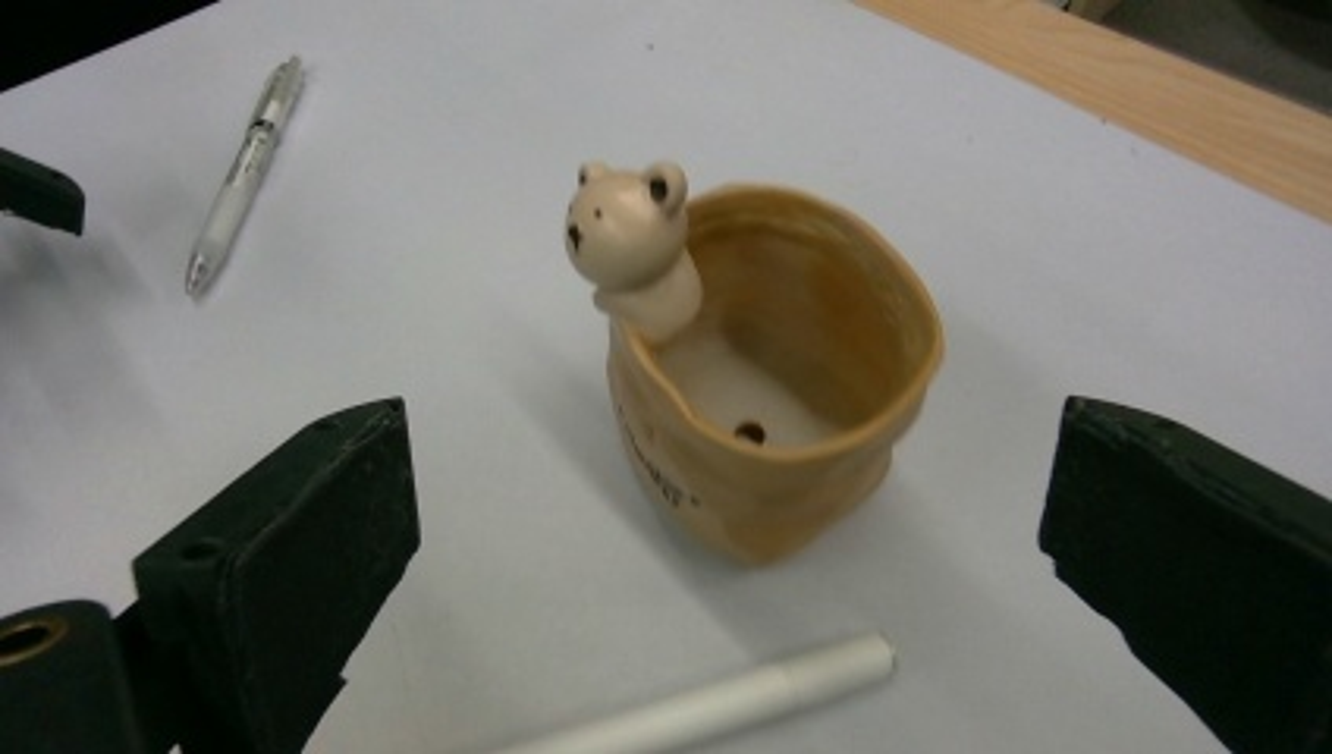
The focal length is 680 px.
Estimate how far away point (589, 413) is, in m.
0.23
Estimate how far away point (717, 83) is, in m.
0.32
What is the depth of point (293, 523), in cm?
6.7
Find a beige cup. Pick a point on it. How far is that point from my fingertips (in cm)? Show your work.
Where the fingertips would meet: at (718, 429), depth: about 11.2 cm
Beige cup: at (771, 403), depth: about 22.1 cm
Ahead = object depth - fingertip depth = 22.1 - 11.2 = 10.9 cm
Right of the fingertips: about 2.6 cm
Down from the fingertips: about 0.0 cm
Straight-line distance = sqrt(ahead^2 + right^2 + down^2) = sqrt(10.9^2 + 2.6^2 + 0.0^2) = 11.2 cm
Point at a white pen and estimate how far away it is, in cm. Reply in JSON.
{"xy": [243, 180], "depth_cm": 29.1}
